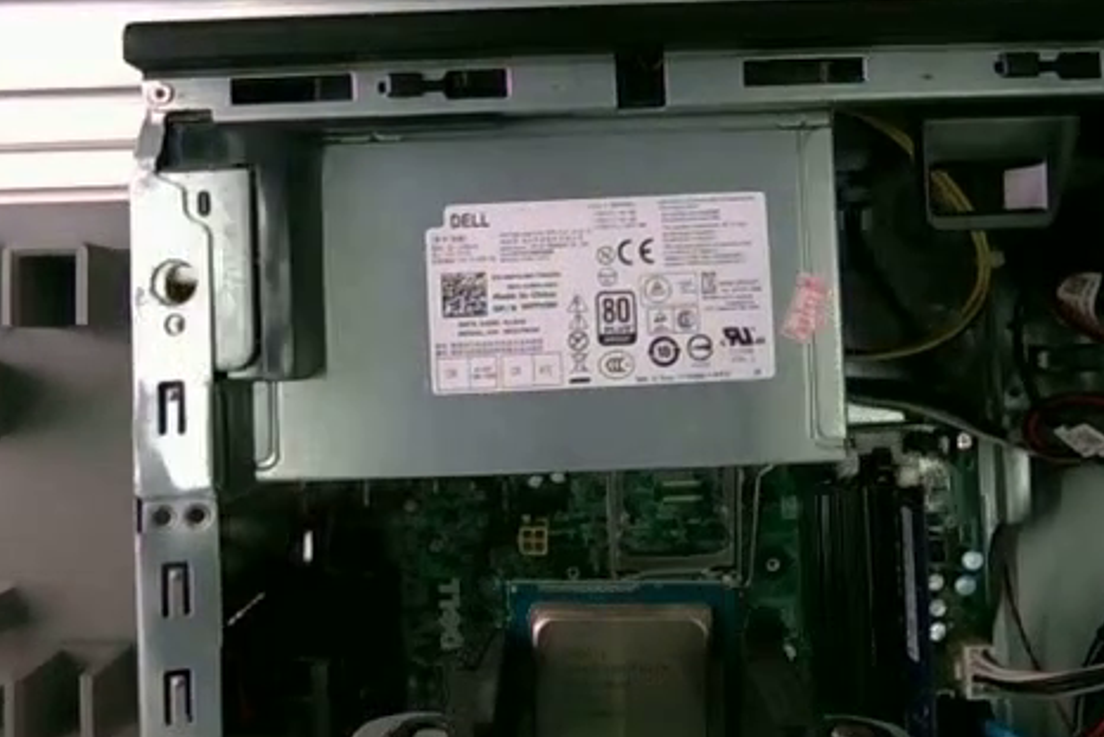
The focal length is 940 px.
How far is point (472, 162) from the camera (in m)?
0.214
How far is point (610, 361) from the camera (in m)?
0.213
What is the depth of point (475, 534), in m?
0.352
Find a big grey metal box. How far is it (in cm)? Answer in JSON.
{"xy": [451, 375], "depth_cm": 21.3}
